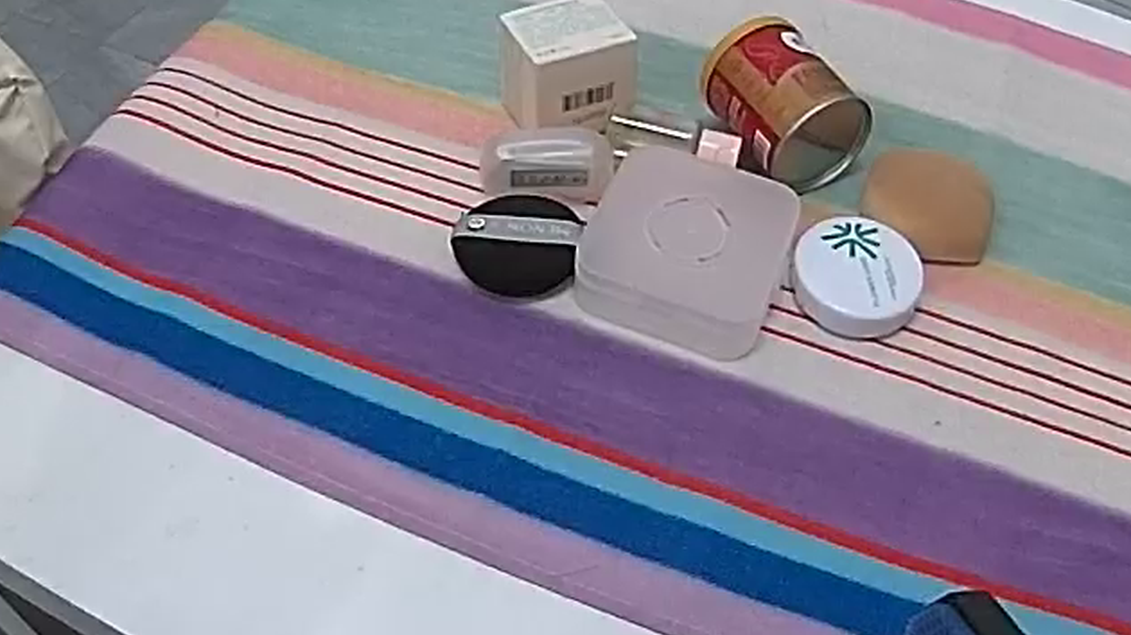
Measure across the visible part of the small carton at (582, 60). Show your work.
True size: about 6.2 cm
Endpoints: (500, 62), (637, 59)
Apparent size = sqrt((637 - 500)^2 + (62 - 59)^2) = 137 px
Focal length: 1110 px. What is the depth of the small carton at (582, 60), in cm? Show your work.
Distance = focal length * true size / apparent size = 1110 * 6.2 / 137 = 50.2 cm
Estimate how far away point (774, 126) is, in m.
0.461
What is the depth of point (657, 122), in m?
0.520
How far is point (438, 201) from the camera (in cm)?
49.8
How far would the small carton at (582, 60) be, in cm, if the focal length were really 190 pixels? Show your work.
Distance = focal length * true size / apparent size = 190 * 6.2 / 137 = 8.6 cm
